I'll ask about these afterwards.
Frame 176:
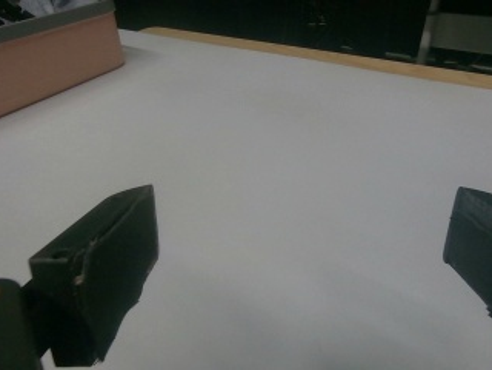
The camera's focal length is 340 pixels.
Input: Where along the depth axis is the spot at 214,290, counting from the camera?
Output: 19.7 centimeters
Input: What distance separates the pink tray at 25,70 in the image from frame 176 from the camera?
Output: 39.9 centimeters
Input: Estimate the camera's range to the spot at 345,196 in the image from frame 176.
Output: 24.4 centimeters
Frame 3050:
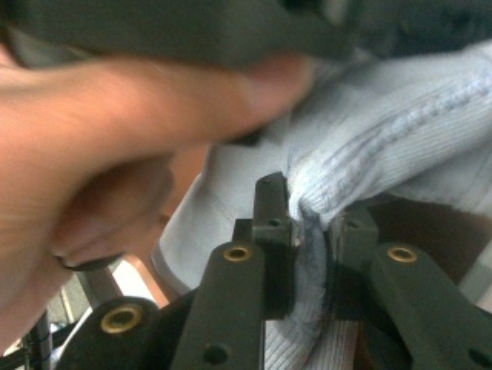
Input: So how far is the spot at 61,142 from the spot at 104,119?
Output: 0.9 centimeters
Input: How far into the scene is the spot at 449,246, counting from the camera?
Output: 13.6 centimeters
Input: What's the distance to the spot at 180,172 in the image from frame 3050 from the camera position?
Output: 22.2 centimeters
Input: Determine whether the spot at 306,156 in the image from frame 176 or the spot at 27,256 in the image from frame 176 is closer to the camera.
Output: The spot at 27,256 in the image from frame 176
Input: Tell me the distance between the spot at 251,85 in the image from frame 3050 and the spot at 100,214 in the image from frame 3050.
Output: 5.2 centimeters
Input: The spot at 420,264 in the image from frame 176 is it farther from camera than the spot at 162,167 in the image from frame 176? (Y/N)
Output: N
